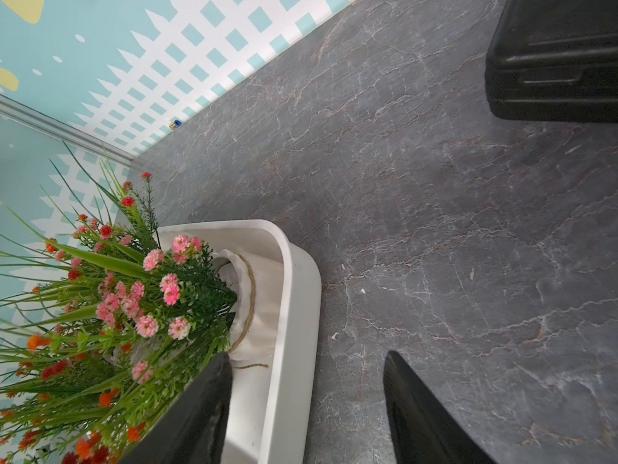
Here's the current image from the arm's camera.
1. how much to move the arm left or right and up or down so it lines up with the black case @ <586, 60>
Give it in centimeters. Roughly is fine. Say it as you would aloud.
Fourteen centimetres to the right, then ten centimetres up
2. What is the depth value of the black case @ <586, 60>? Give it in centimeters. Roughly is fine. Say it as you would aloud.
Thirteen centimetres
